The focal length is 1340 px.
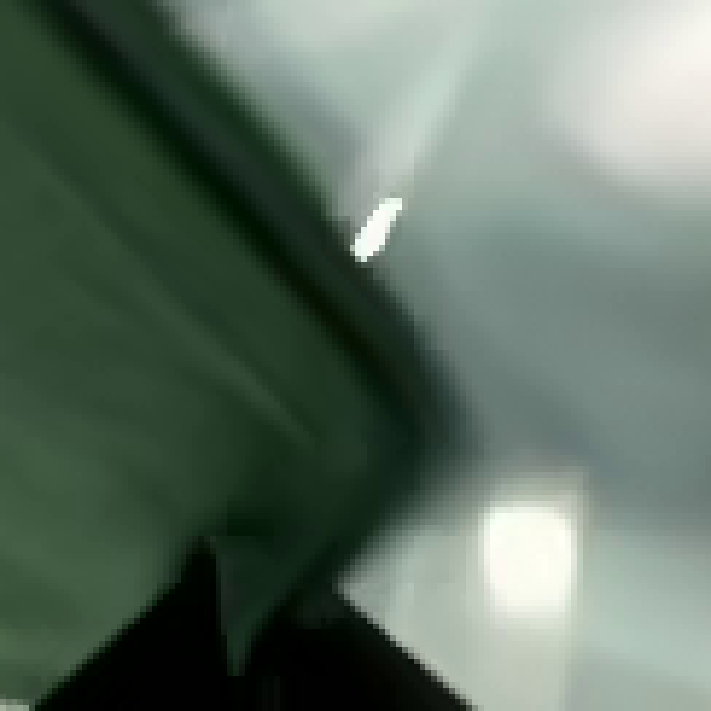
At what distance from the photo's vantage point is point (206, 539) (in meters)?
0.212

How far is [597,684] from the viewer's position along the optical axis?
0.650 ft

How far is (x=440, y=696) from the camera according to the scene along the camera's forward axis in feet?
0.474

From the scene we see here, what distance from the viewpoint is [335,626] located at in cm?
16.4
